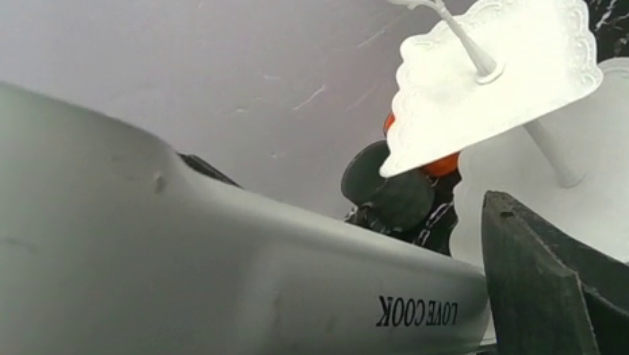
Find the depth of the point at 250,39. 0.779 m
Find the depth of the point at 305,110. 0.839 m
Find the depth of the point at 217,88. 0.785 m
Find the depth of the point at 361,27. 0.826 m
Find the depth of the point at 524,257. 0.103 m
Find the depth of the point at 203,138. 0.801 m
